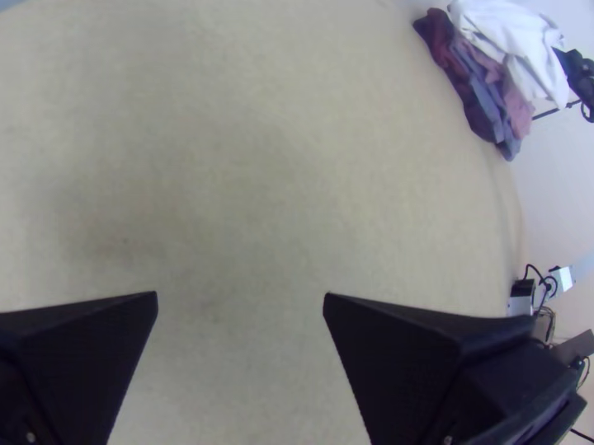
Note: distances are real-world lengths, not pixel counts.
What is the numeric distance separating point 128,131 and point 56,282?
10.2 centimetres

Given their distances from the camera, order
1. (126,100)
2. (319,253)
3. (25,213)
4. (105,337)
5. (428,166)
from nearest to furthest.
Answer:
(105,337) → (25,213) → (126,100) → (319,253) → (428,166)

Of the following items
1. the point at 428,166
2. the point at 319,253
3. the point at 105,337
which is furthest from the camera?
the point at 428,166

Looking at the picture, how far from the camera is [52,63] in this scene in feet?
0.394

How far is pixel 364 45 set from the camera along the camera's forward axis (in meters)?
0.303

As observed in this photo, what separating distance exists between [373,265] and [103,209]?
20.7cm

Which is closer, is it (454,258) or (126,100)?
(126,100)

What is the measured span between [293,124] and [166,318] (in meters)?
0.167

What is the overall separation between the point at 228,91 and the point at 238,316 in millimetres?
158

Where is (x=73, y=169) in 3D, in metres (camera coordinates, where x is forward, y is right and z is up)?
(0.126, -0.128, 0.033)

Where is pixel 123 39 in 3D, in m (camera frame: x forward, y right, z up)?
(0.151, -0.121, 0.141)

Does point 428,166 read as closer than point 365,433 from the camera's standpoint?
No

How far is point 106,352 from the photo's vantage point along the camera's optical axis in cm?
6.0

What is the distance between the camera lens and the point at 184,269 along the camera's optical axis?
0.155 meters

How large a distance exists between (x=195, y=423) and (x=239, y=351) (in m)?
0.059

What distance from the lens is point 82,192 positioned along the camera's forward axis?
12.8cm

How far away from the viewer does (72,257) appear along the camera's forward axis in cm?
12.0

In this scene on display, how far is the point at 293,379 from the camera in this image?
0.595 feet

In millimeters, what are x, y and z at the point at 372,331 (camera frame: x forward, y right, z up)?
(79, 24, -32)

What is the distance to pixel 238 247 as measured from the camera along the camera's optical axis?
175 mm

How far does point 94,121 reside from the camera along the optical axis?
5.36 inches

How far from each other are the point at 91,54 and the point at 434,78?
482mm

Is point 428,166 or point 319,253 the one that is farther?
point 428,166
